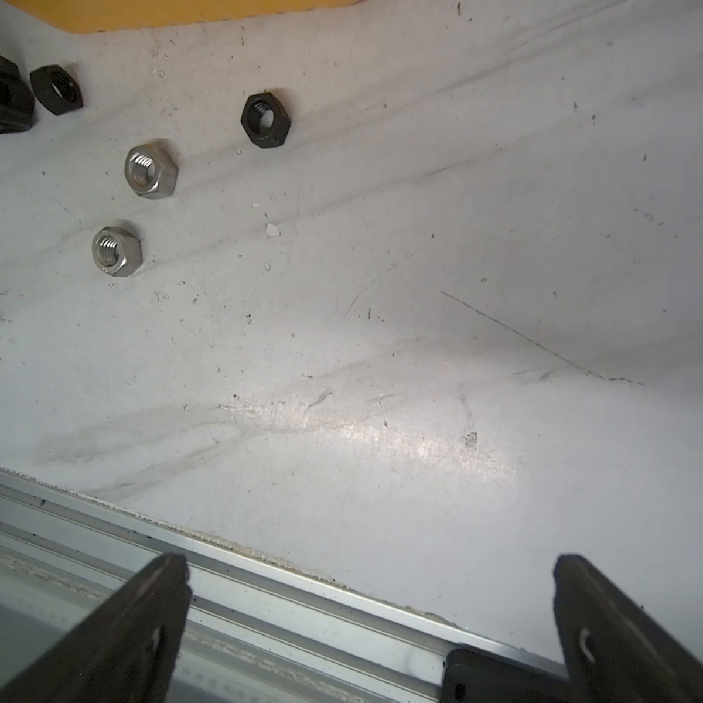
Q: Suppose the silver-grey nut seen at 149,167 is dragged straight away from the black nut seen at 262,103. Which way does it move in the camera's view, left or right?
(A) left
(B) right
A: A
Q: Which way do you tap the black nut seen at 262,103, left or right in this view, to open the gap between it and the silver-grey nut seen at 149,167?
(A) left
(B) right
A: B
